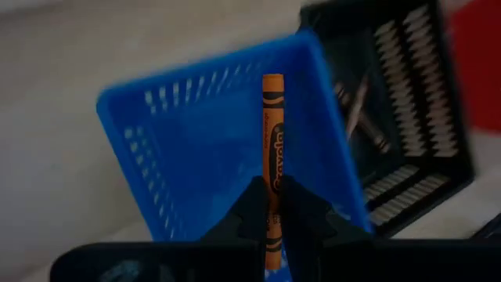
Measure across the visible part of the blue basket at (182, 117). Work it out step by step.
Actual span ≈ 11.7 cm
Edges: (132, 190), (342, 129)
Span in the image = √((342 − 132)² + (190 − 129)²) = 219 px
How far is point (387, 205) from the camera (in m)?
0.188
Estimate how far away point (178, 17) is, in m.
0.168
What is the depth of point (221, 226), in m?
0.063
